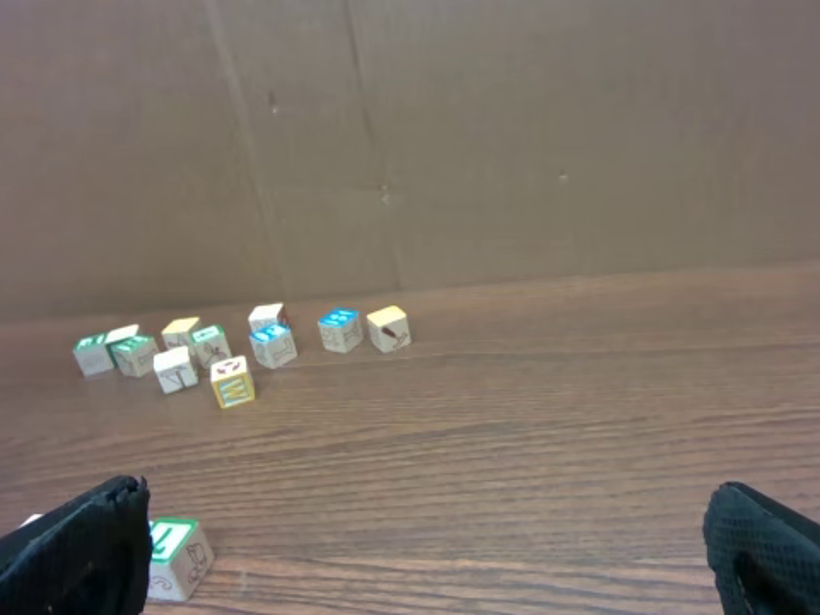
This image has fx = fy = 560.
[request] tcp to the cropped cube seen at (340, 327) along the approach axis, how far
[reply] 40.1 centimetres
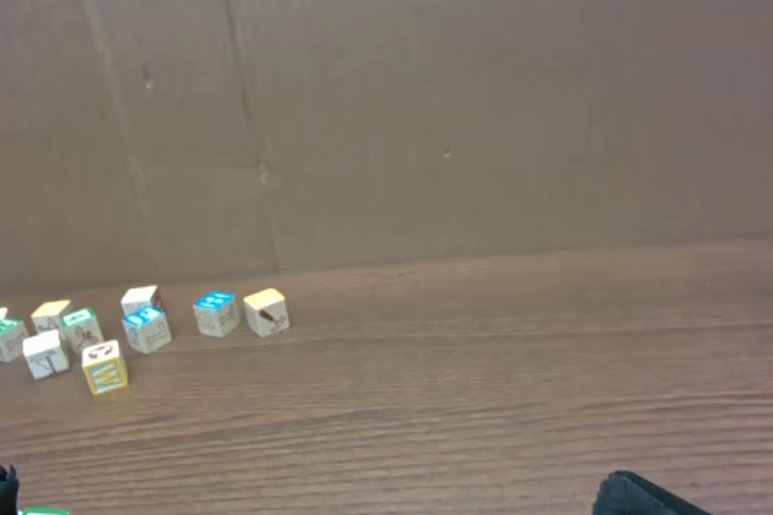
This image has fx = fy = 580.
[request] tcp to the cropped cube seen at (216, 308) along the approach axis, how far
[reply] 40.2 centimetres
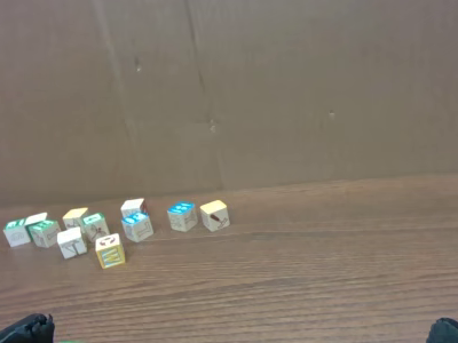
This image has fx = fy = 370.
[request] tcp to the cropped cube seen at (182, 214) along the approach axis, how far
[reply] 40.1 centimetres
